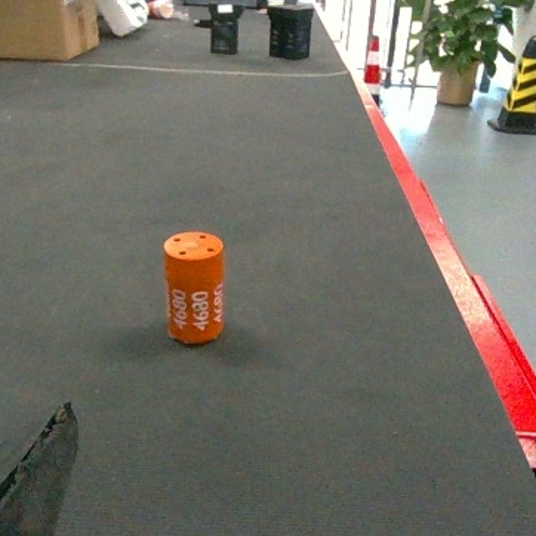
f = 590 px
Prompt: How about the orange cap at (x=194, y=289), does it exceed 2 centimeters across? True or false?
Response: true

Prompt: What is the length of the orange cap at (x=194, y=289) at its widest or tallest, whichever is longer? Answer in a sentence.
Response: Physically, the orange cap at (x=194, y=289) is about 8.8 centimeters in length.

